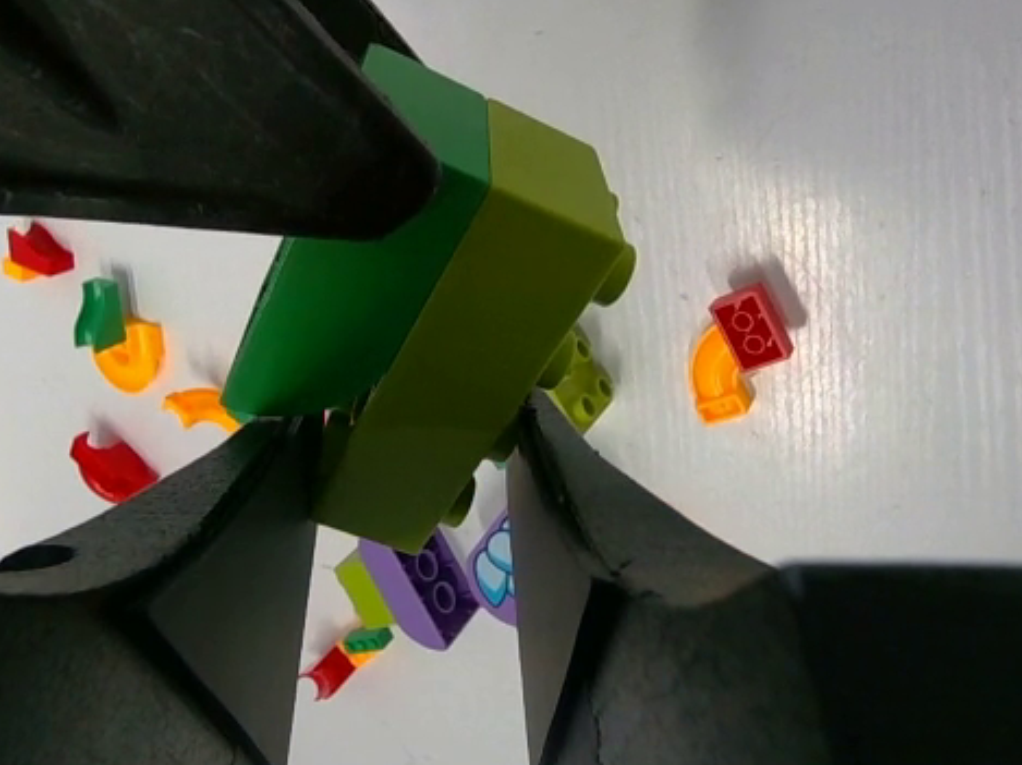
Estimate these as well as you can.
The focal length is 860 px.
What's the overall length of the red square at (746, 314), in cm?
Estimated 2.4 centimeters.
the red square at (746, 314) how wide
Use cm.
Around 1.7 centimeters across.
How far is the green brick at (543, 249) from me, looking through this camera, in cm?
I'd estimate 10.6 centimeters.
